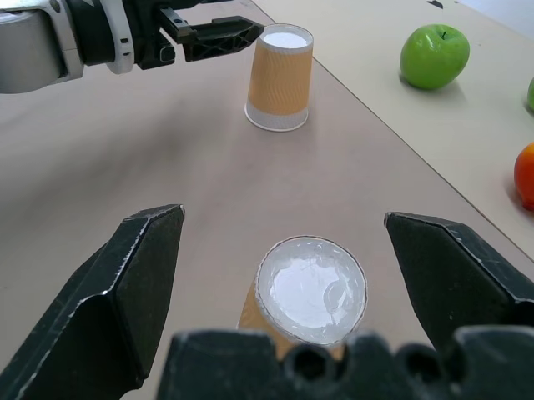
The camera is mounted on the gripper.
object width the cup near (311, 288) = 5.0 centimetres
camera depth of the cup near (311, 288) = 15.2 centimetres
